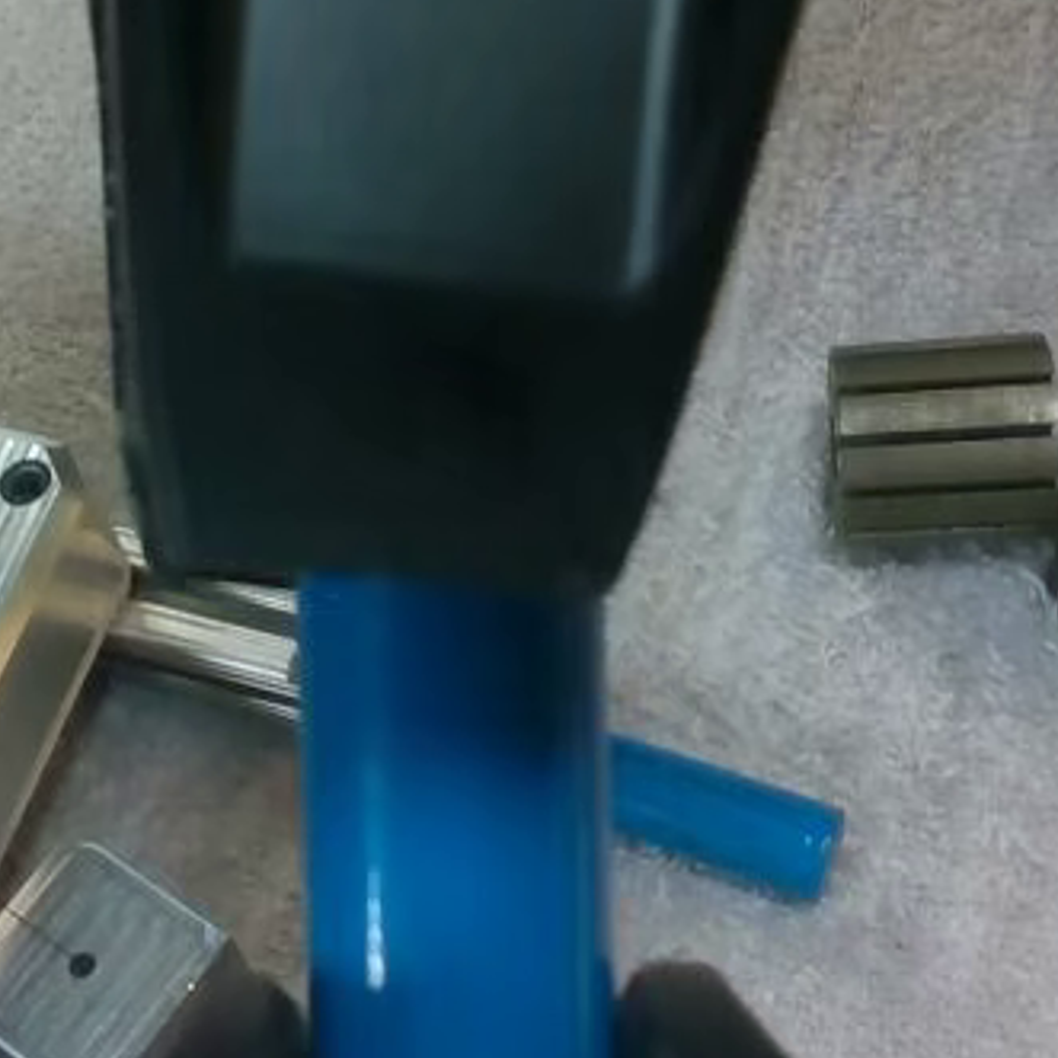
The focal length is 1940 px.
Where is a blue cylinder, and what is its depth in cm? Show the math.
Position in the image: (455, 762)
Endpoints: (310, 919), (604, 912)
Apparent size = √((604 − 310)² + (919 − 912)²) = 294 px
Real size ≈ 1.5 cm
Distance from the camera = focal length × real size / apparent size = 1940 × 1.5 / 294 = 9.9 cm
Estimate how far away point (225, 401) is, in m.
0.09
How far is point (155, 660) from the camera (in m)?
0.40
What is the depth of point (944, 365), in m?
0.37
